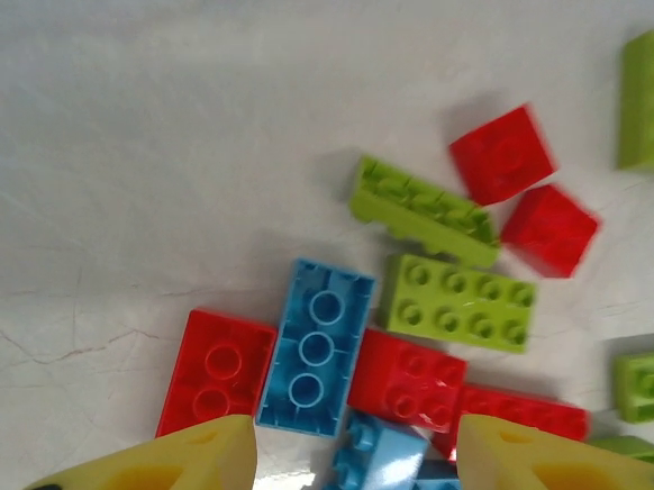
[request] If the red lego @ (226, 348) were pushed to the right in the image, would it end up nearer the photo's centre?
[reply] yes
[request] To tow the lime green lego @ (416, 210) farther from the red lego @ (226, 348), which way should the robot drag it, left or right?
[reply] right
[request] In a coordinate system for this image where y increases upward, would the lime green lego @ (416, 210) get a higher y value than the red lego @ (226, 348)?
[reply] yes
